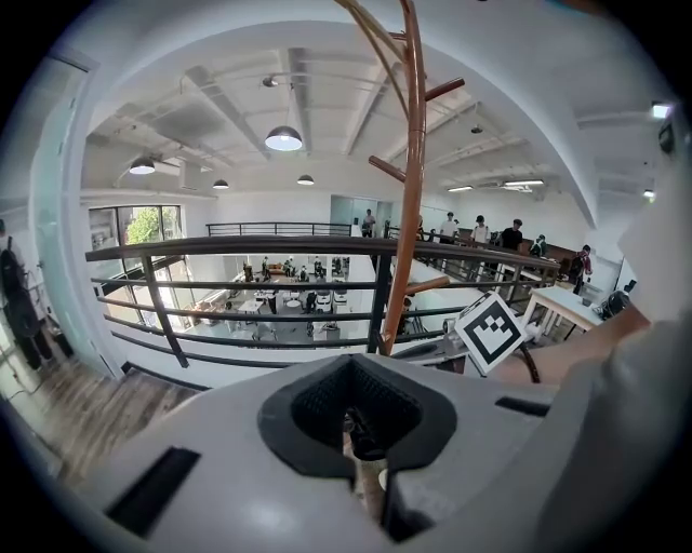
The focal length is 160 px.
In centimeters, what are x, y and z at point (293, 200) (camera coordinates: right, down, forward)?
(-184.2, -263.3, 528.1)

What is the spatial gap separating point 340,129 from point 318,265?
4.398 m

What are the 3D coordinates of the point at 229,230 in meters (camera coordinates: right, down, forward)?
(-4.261, -1.648, 5.147)

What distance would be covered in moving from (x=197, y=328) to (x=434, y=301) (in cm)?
665.6

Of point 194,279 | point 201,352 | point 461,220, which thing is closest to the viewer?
point 201,352

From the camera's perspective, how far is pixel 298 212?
5472mm

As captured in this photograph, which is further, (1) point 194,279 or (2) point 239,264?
(2) point 239,264

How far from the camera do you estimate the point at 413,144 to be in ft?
0.748

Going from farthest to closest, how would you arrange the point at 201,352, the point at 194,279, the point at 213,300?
the point at 213,300
the point at 194,279
the point at 201,352

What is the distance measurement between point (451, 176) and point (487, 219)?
6.775 feet

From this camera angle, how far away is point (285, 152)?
4357 millimetres

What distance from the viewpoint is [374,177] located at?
5350 millimetres

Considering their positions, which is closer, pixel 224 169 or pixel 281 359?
pixel 281 359

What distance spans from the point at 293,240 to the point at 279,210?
5544 millimetres

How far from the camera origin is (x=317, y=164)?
16.082 ft

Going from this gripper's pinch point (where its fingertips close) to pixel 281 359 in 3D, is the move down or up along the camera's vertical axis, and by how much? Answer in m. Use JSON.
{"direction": "down", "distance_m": 0.527}

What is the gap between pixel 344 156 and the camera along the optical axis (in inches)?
191.60

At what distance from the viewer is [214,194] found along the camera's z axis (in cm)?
461.8

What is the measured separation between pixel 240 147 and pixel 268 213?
2336 mm

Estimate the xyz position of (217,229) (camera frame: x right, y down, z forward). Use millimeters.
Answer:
(-4749, -1706, 5035)

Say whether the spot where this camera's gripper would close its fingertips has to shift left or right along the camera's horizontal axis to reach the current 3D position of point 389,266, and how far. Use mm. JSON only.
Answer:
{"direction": "right", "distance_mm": 204}

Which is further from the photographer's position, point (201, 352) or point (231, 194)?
point (231, 194)

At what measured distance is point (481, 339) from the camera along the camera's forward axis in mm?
142

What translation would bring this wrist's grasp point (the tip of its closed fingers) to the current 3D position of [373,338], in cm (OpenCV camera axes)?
(14.8, 30.9, 78.6)

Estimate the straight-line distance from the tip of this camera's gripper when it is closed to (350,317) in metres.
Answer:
0.793

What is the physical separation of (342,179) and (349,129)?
190.3 centimetres

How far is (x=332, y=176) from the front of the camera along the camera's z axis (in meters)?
5.187
